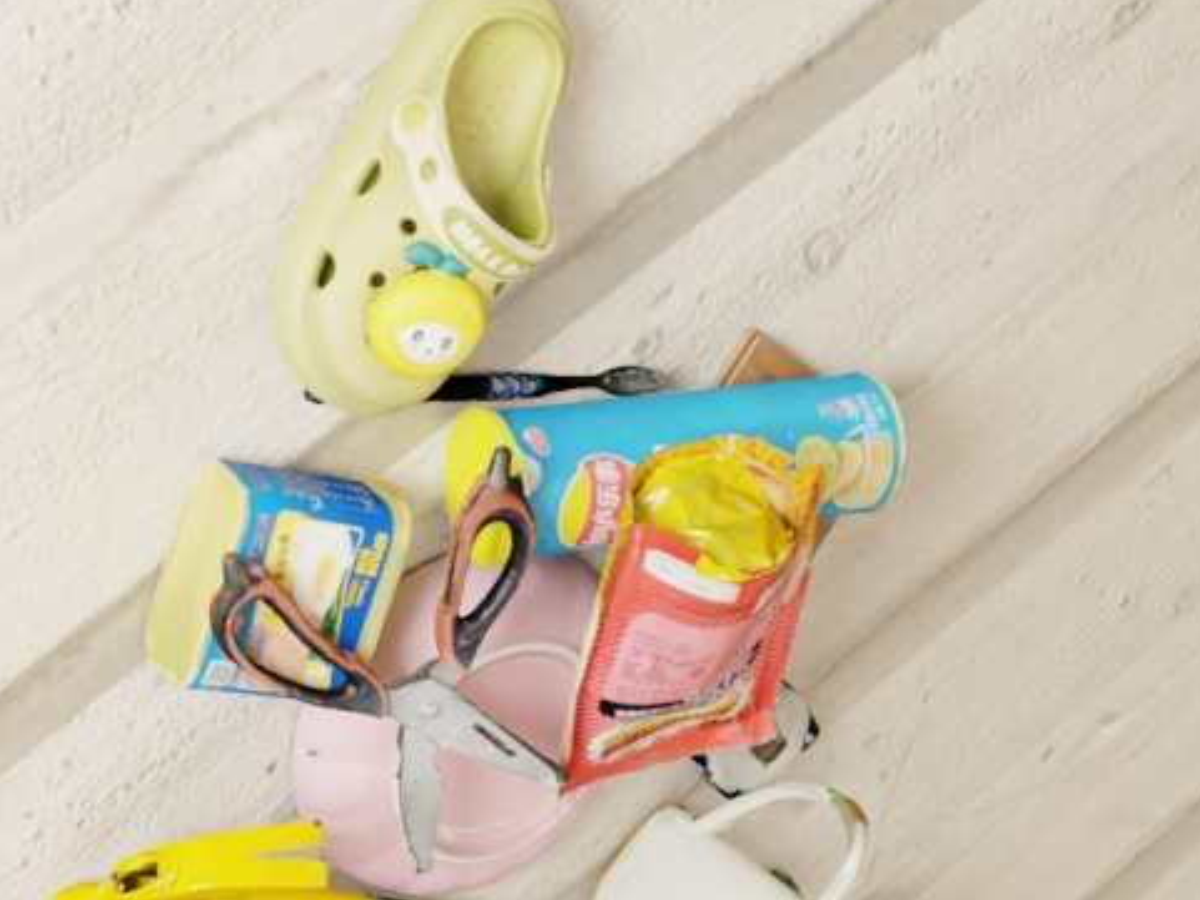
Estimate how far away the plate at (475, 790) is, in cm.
110.5
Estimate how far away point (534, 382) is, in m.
1.017
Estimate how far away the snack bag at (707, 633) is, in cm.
104.9
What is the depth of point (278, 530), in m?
0.958
